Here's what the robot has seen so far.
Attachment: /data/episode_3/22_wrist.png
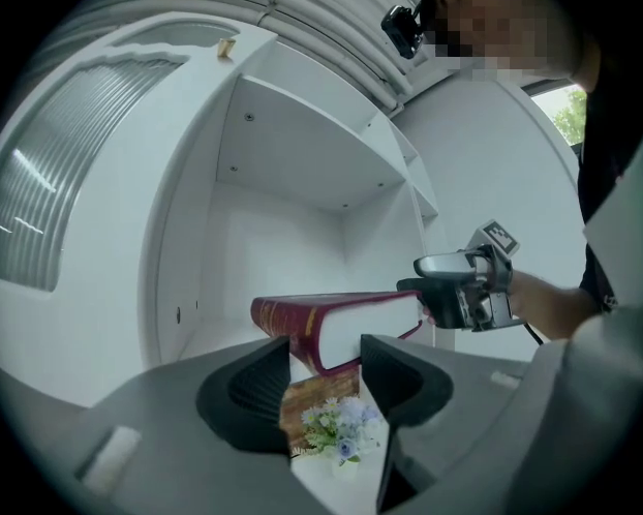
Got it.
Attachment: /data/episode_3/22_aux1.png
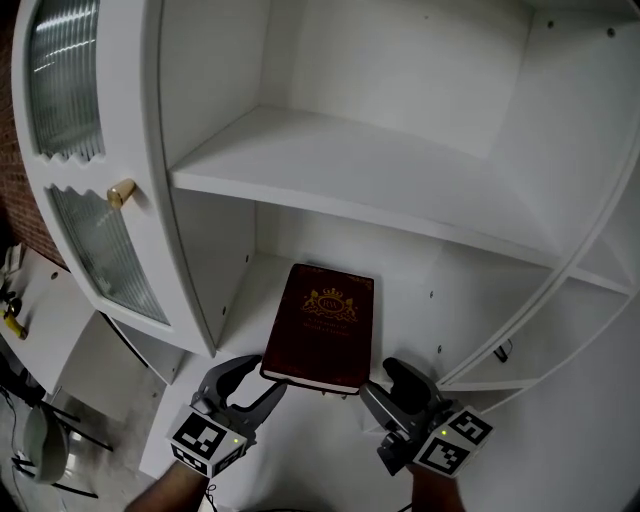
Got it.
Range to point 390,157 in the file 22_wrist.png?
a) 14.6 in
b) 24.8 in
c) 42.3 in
a)
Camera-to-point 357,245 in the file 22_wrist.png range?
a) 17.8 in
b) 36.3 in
a)
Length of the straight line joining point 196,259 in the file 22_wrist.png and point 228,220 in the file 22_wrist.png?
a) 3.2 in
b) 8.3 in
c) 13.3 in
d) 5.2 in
d)
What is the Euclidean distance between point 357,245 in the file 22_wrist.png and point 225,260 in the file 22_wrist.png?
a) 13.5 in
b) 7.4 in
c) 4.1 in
a)
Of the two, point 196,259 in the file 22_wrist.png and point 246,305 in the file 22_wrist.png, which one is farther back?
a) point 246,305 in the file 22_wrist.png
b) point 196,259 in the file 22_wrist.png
a)
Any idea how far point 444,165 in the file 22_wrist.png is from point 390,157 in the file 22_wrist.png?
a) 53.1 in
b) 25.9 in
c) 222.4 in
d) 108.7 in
b)
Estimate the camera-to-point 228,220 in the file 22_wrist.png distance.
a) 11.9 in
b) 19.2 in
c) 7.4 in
a)
